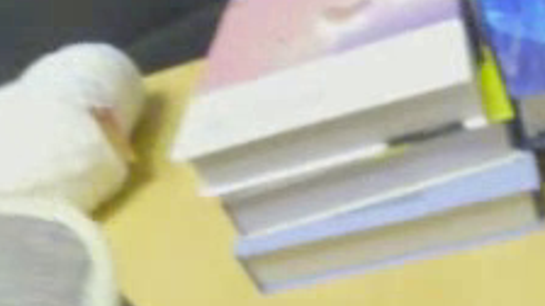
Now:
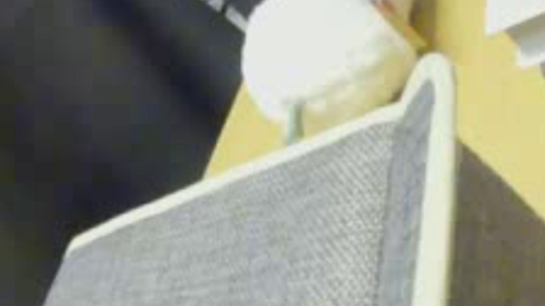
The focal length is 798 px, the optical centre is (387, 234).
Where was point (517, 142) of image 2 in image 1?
[173, 271]
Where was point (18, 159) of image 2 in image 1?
out of view
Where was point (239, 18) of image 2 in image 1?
out of view
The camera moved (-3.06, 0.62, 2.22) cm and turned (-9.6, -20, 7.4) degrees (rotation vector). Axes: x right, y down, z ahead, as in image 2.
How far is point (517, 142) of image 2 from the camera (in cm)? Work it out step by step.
Same point in image 1: (173, 271)
Lens distortion: too large to triangulate
Estimated depth ≈ 47.4 cm
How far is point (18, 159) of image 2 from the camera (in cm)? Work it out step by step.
Same point in image 1: out of view, so can't triangulate
Estimated depth ≈ 69.3 cm
